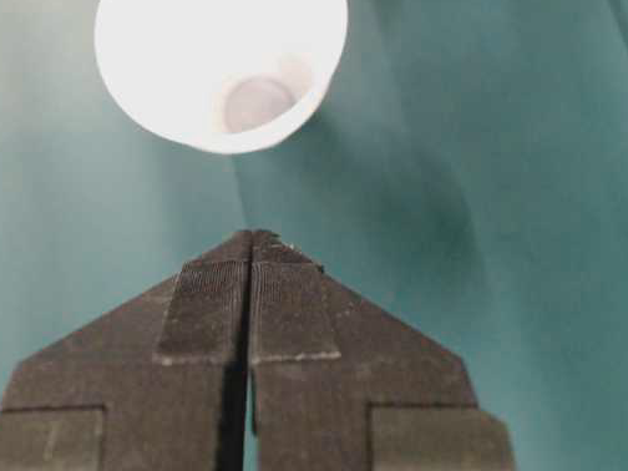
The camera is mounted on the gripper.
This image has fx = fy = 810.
The spot at pixel (14, 315) is at a depth of 0.318 metres.
The straight-line distance between the spot at pixel (556, 40) and the spot at pixel (14, 315) is 0.239 metres.
The vector from the spot at pixel (486, 299) to the spot at pixel (500, 248) has a length of 0.020 metres.
The spot at pixel (145, 135) is at a depth of 0.330 metres.
From the lens, the spot at pixel (486, 299) is about 0.300 metres away.
Relative to the camera, the spot at pixel (500, 248) sits at a depth of 0.303 metres.
From the lens, the spot at pixel (582, 76) is about 0.314 metres away.
The actual distance between the spot at pixel (582, 76) and the spot at pixel (145, 135) is close to 0.173 metres.
